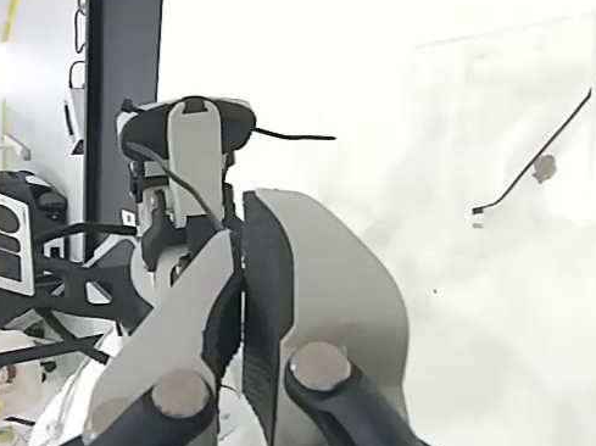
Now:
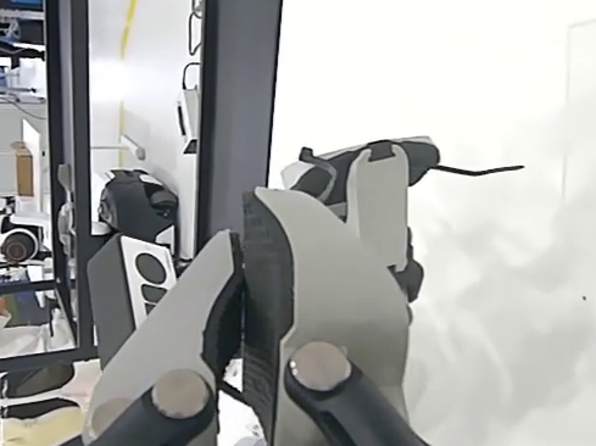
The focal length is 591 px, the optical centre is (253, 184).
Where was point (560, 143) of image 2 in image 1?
[407, 150]
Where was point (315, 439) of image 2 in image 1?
on the gripper
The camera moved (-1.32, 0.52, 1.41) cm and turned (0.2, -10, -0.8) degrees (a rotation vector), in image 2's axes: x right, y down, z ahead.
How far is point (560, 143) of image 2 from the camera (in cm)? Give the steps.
Same point in image 1: (407, 150)
Lens distortion: too large to triangulate
Depth by eye ≈ 31.9 cm
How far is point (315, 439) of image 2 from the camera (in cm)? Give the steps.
Same point in image 1: it moves with the camera, so can't triangulate
Depth by eye ≈ 8.1 cm
